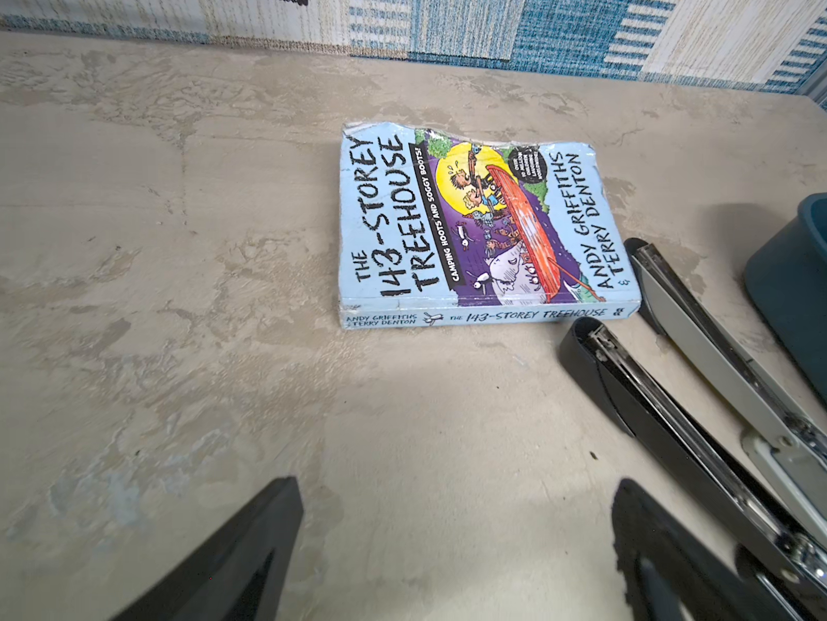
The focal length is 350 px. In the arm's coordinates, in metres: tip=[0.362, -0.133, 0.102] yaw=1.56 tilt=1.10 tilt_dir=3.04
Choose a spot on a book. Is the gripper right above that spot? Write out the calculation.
Book: at (480, 236)
Spot straight below the gripper: (417, 529)
Error right in the picture ≈ 0.030 m
Error up in the picture ≈ 0.152 m
Picture right, in the arm's axes = (cos(yaw), sin(yaw)) = (cos(1.56), sin(1.56)) = (0.011, 1.000)
Picture up, in the arm's axes = (-sin(yaw), cos(yaw)) = (-1.000, 0.011)
Move = error right · picture right + error up · picture up = 0.030 · (0.011, 1.000) + 0.152 · (-1.000, 0.011) = (-0.152, 0.032) m
Goal = tip + move = (0.362, -0.133) + (-0.152, 0.032) = (0.210, -0.101) m
Distance to move = √((-0.152)² + 0.032²) = 0.155 m
Lined up (within 0.02 m)? 0.155 ≥ 0.02, so no
